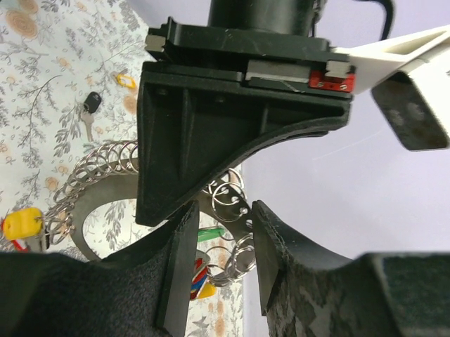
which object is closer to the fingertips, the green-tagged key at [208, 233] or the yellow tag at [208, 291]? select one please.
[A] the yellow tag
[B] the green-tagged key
B
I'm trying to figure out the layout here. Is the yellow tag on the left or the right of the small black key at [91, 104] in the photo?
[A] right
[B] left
A
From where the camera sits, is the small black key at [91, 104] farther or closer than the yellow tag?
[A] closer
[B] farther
B
